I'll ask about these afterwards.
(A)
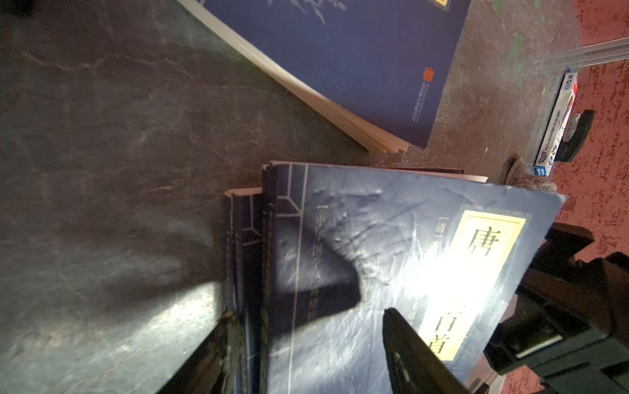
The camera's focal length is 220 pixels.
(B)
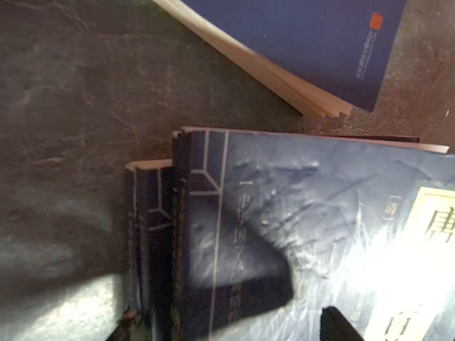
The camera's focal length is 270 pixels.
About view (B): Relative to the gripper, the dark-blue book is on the right.
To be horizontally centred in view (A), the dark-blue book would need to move left.
